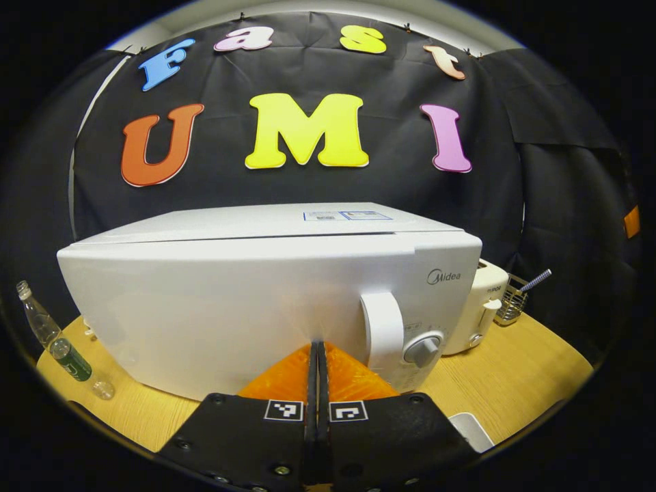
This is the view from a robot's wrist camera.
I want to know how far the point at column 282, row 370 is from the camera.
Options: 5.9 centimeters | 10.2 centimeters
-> 10.2 centimeters
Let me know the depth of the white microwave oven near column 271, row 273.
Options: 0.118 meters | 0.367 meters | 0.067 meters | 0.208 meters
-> 0.118 meters
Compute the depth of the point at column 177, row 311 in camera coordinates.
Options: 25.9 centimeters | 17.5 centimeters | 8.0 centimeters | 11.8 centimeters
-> 11.8 centimeters
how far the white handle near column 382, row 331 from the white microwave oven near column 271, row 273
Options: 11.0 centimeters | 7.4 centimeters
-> 7.4 centimeters
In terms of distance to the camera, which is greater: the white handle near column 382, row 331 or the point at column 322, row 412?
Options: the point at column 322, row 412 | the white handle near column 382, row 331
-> the white handle near column 382, row 331
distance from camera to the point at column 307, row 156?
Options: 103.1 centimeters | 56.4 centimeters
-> 56.4 centimeters
